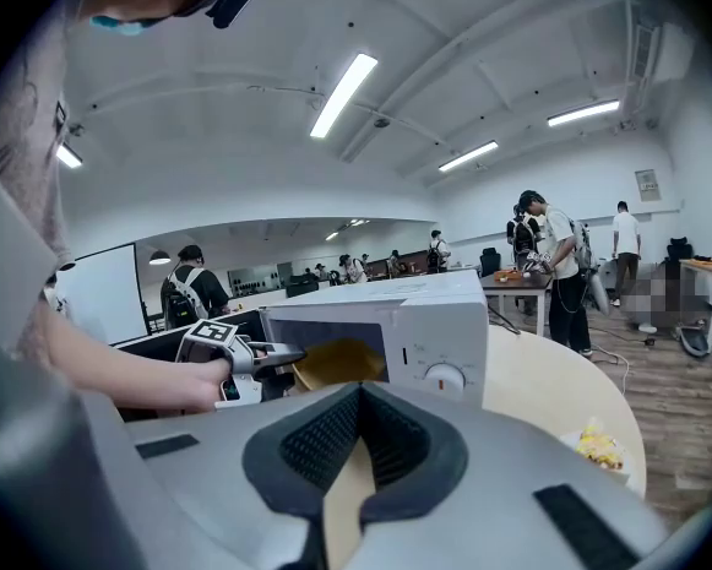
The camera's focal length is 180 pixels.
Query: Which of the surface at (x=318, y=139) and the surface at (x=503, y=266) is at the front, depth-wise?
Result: surface at (x=318, y=139)
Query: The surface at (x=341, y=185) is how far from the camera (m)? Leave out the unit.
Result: 3.32
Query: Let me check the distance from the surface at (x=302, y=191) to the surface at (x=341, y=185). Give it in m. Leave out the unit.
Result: 0.80
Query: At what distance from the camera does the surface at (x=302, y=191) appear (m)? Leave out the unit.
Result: 2.96
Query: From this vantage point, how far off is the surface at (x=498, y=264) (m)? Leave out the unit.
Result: 3.48
